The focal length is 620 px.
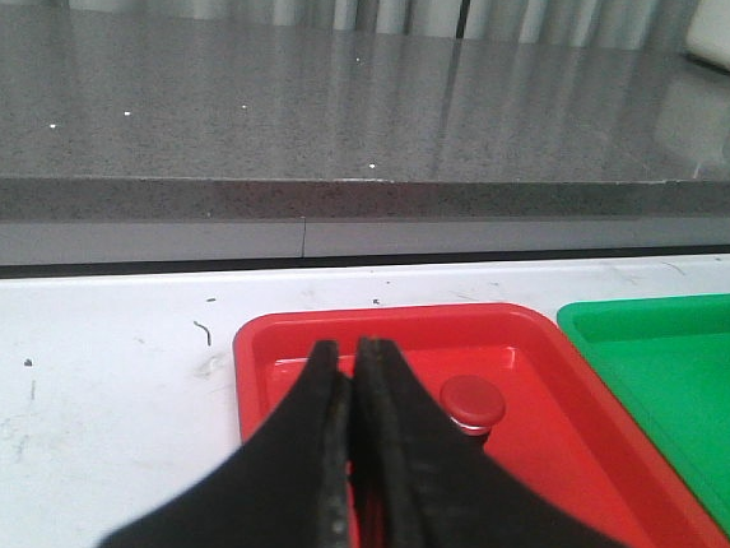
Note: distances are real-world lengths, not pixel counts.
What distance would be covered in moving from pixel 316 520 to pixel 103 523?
0.348m

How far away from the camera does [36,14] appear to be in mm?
939

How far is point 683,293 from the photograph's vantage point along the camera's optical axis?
2.132 feet

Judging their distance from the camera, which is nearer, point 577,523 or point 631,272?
point 577,523

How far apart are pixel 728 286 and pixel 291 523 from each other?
723mm

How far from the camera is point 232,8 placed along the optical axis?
3.545ft

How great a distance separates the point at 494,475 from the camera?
0.250 feet

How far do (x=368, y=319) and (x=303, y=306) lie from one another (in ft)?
0.268

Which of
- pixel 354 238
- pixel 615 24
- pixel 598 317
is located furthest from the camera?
pixel 615 24

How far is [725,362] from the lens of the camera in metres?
0.551

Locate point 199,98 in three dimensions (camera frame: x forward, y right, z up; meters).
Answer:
(0.707, -0.190, 0.201)

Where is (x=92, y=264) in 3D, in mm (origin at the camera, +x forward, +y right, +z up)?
(568, -248, 9)

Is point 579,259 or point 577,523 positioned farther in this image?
point 579,259

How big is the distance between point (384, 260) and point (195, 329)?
0.215 m

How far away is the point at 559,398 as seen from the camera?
48.0 centimetres

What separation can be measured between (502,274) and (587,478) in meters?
0.255

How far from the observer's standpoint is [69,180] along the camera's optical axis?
0.505 meters

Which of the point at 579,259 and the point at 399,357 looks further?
the point at 579,259

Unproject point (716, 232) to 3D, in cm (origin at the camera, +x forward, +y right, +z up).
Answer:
(72.2, 40.1, 4.8)

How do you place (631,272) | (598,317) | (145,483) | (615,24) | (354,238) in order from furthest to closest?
(615,24)
(631,272)
(354,238)
(598,317)
(145,483)

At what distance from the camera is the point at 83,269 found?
22.15 inches

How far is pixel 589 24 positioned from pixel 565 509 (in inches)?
43.44

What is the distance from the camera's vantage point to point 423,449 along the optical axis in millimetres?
82
